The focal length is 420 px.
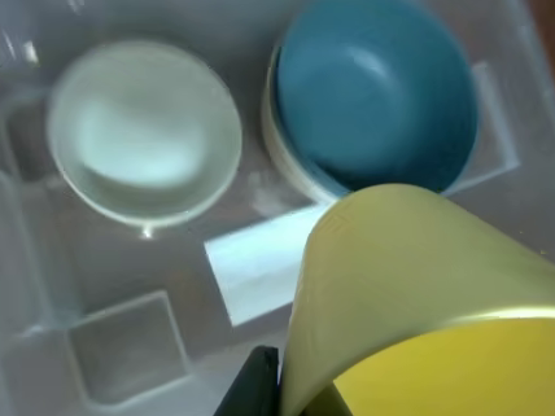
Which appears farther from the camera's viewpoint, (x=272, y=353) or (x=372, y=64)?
(x=372, y=64)

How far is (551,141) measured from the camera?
309 mm

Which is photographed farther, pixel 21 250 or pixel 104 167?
pixel 104 167

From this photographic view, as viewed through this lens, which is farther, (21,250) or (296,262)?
(296,262)

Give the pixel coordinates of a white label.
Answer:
(261, 266)

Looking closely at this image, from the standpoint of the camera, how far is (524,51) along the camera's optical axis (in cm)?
30.4

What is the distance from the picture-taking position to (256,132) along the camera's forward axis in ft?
1.215

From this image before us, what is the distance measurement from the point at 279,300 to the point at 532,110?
0.798 ft

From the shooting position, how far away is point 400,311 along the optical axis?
0.226 ft

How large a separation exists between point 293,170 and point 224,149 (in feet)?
0.168

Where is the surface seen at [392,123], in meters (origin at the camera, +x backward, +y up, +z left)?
(-0.378, 0.075, -0.102)

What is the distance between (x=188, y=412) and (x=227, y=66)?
288mm

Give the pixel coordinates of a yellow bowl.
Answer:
[440,335]

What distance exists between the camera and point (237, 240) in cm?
35.2

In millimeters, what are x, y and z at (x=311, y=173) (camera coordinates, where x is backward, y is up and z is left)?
(-291, 24, -23)

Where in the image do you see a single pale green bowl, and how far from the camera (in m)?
[144, 130], 0.315 m

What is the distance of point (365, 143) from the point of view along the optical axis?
376 millimetres

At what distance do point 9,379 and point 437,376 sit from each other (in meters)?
0.175

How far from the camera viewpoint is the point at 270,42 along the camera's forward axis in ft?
1.183

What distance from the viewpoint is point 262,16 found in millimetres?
327
